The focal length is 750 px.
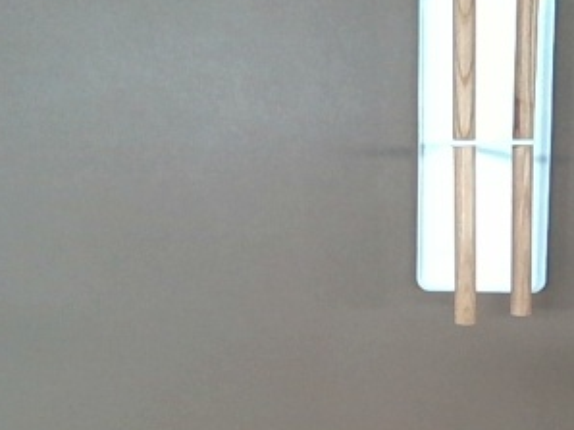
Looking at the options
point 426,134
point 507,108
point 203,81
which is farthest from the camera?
point 203,81

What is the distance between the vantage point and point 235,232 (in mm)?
648

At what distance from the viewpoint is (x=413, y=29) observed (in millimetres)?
600

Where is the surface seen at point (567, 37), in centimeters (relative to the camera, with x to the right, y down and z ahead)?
(21.9, -14.0, 57.2)

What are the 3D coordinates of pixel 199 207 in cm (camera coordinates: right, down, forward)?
(-7.1, -0.5, 65.3)

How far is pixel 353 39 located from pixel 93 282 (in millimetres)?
305

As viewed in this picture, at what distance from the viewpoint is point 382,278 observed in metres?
0.621

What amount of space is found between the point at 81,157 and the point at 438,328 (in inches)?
13.15

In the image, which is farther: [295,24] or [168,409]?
[168,409]

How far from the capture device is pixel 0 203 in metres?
0.694

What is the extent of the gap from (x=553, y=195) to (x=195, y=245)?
0.994ft

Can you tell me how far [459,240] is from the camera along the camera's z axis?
1.608 feet

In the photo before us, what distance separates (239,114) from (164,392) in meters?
0.251

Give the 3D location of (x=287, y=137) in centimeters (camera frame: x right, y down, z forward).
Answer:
(0.3, -6.2, 63.1)

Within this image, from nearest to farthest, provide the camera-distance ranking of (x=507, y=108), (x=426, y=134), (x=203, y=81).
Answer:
(x=507, y=108) < (x=426, y=134) < (x=203, y=81)

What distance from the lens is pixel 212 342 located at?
661 mm

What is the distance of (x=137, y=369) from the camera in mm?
679

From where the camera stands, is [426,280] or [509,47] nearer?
[509,47]

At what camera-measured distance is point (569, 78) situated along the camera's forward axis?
0.574 m

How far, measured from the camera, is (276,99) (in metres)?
0.631

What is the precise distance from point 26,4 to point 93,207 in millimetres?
172

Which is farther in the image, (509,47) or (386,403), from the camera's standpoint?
(386,403)

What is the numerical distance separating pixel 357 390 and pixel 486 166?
0.753 ft
